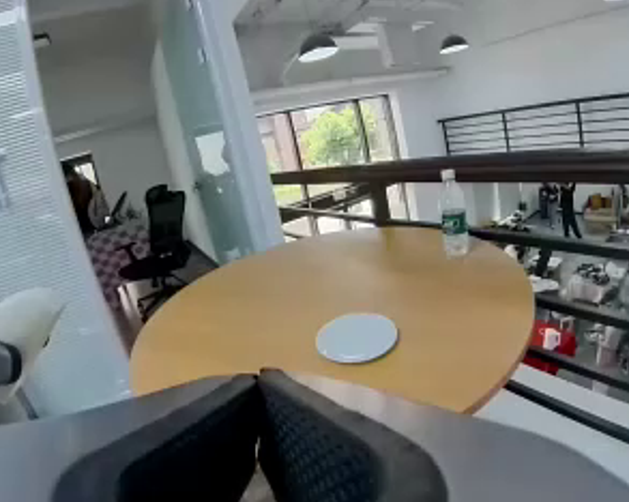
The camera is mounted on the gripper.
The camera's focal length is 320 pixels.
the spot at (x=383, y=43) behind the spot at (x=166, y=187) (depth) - 96 cm
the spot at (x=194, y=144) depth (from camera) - 209 cm
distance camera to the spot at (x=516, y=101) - 461 cm
